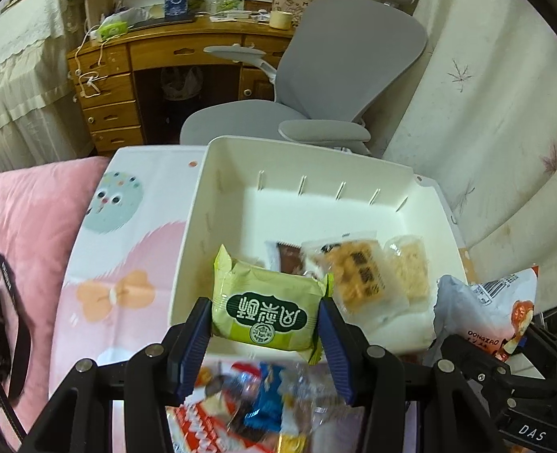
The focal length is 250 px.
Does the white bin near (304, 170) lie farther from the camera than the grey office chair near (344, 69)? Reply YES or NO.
NO.
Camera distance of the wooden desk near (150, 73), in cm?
About 99 centimeters.
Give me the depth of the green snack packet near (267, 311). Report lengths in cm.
About 11 centimeters.
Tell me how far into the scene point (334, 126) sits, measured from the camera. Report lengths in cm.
About 47 centimeters.
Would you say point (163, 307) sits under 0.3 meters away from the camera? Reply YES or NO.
YES.
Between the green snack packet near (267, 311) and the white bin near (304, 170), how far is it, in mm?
About 255 millimeters.
